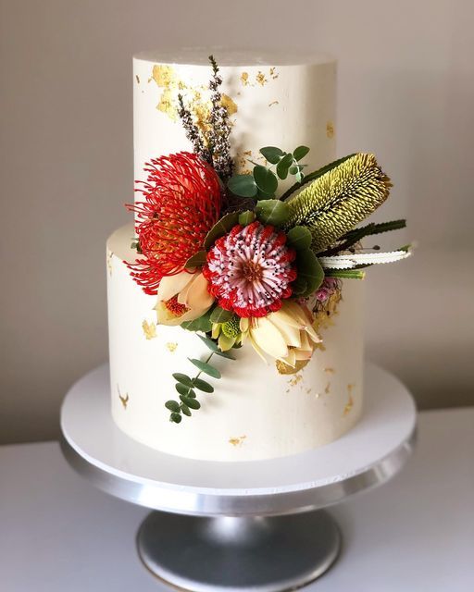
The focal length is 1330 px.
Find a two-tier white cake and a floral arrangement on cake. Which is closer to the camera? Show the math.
Two-tier white cake: at (165, 349), depth ~ 110.5 cm
Floral arrangement on cake: at (251, 245), depth ~ 99.2 cm
Compare the depths: 99.2 < 110.5
Closer: floral arrangement on cake
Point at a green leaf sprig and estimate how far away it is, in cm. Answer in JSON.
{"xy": [194, 383], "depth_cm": 107.6}
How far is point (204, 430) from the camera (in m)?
1.104
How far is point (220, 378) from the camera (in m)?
1.088
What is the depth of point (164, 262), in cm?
102.0
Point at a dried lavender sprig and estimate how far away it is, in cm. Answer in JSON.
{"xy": [218, 128], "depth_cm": 104.5}
